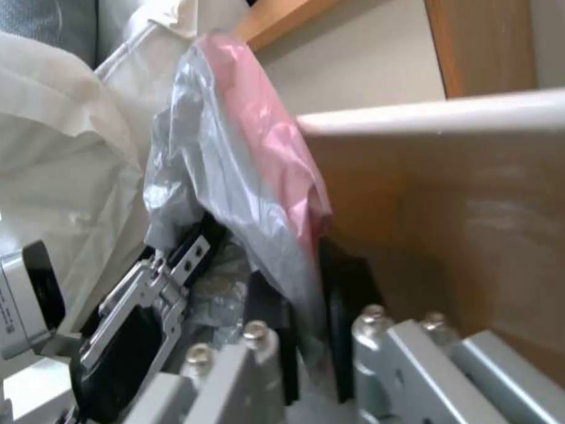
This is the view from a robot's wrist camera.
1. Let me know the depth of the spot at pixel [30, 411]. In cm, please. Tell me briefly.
The spot at pixel [30, 411] sits about 15 centimeters away.
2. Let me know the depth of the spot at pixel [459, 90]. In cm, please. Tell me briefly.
The spot at pixel [459, 90] sits about 26 centimeters away.
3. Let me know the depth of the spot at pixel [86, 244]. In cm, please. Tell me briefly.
The spot at pixel [86, 244] sits about 41 centimeters away.
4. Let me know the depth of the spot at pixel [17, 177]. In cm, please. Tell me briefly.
The spot at pixel [17, 177] sits about 36 centimeters away.
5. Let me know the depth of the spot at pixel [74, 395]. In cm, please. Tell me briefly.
The spot at pixel [74, 395] sits about 16 centimeters away.
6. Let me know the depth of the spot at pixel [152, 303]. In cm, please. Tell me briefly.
The spot at pixel [152, 303] sits about 18 centimeters away.
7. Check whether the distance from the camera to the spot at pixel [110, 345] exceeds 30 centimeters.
Nope.
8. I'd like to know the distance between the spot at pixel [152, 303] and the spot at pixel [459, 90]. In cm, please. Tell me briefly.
They're about 27 centimeters apart.
